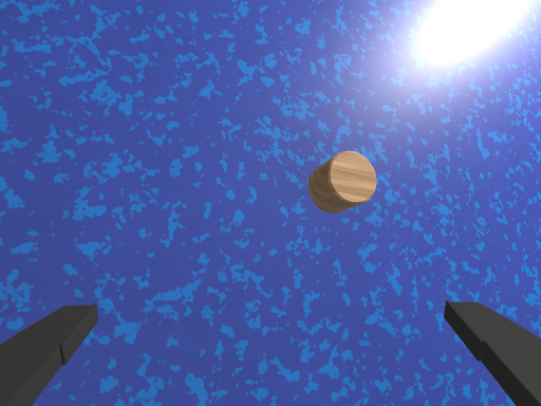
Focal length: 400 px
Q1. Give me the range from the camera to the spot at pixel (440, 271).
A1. About 27cm

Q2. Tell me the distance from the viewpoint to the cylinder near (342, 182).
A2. About 23cm

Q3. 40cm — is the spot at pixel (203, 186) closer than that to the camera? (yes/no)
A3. Yes

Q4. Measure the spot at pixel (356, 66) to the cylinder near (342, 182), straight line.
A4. About 11cm

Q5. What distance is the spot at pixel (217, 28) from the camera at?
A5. About 26cm

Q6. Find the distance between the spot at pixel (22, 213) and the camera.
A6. About 20cm

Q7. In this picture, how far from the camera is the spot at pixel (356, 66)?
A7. About 29cm

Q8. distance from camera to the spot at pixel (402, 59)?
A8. About 30cm

